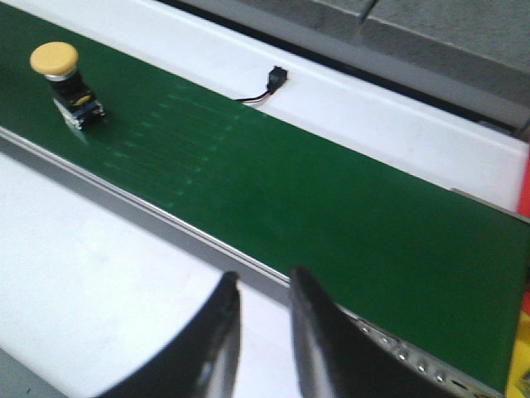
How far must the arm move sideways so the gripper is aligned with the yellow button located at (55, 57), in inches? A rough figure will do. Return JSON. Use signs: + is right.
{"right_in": -7}
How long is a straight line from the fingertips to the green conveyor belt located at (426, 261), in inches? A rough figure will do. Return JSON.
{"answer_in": 10}
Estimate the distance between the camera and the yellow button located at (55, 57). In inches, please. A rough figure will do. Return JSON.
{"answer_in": 14}
